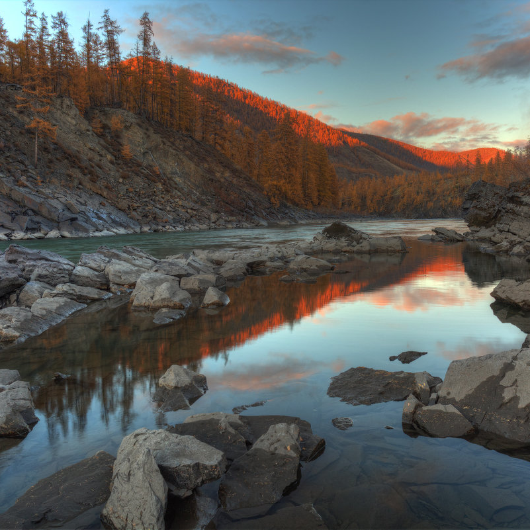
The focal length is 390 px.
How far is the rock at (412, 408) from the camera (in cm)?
469.1
